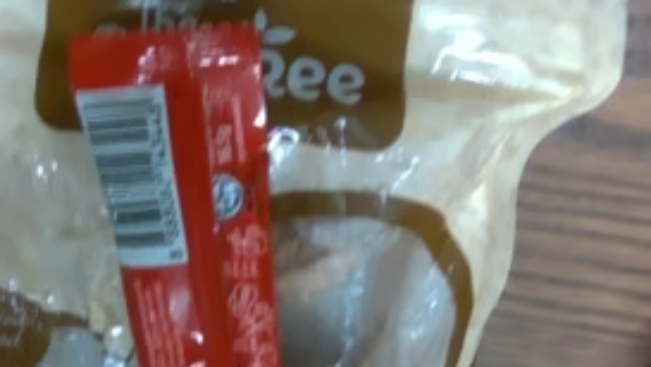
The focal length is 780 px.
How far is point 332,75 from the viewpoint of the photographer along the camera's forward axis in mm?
148

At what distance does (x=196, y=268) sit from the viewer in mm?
142

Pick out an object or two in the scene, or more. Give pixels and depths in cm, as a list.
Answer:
- thin red plastic stick packet (211, 327): 14.5 cm

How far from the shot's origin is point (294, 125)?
144 millimetres

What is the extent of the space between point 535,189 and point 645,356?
0.170ft

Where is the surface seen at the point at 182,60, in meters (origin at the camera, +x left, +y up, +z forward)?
(0.025, 0.021, 0.135)

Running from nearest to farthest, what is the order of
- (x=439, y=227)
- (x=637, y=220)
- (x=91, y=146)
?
(x=91, y=146), (x=439, y=227), (x=637, y=220)

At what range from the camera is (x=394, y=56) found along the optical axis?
151 mm

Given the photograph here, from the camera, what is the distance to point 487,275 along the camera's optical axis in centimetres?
17.5

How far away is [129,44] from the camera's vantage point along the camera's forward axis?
0.444 ft

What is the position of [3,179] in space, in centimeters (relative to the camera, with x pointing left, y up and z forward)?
(6.5, 0.1, 15.3)

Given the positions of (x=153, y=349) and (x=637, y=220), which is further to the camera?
(x=637, y=220)

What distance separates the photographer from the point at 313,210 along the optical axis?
149 mm

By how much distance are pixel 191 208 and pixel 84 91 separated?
0.028 meters

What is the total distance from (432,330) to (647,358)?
60 mm

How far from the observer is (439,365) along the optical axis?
0.574ft

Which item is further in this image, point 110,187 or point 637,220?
point 637,220

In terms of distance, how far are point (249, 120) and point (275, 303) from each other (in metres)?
0.035
